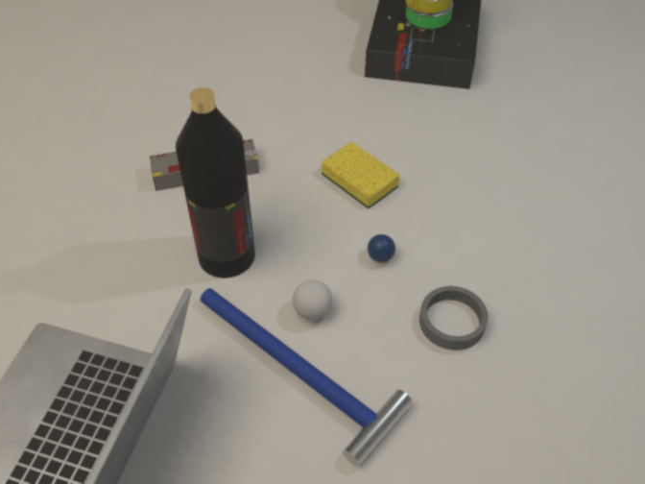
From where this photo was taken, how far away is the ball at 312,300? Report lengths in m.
1.007m
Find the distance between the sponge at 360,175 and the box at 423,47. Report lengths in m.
0.321m
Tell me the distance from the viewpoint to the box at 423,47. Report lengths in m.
1.352m
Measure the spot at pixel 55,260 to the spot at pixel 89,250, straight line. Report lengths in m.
0.054m
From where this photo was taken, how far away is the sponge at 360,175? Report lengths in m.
1.189m
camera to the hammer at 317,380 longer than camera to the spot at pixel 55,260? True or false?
false
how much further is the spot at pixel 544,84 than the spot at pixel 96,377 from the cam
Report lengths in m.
0.412m
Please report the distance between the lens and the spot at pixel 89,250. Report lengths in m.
1.127m
